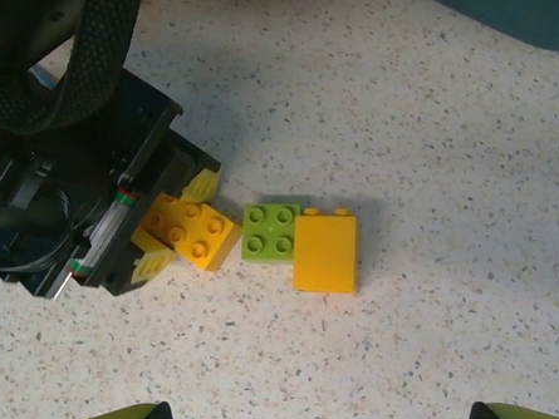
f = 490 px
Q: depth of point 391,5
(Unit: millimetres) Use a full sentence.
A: The image puts point 391,5 at a depth of 303 millimeters.
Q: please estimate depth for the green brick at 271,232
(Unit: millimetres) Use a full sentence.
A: The green brick at 271,232 has a depth from the camera of 270 millimeters.
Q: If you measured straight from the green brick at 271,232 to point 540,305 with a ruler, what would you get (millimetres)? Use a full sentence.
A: The straight-line distance between the green brick at 271,232 and point 540,305 is 149 millimeters.
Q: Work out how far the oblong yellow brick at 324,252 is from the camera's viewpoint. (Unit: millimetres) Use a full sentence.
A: The estimated depth of the oblong yellow brick at 324,252 from the camera is 249 millimeters.
